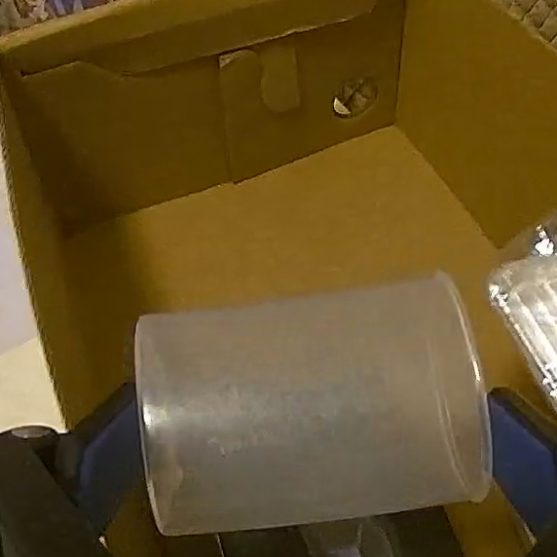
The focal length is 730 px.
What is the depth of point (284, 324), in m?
0.150
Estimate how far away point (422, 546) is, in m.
0.232
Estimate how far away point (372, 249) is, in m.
0.376
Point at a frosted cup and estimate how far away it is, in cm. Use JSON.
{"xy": [321, 405], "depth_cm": 13.9}
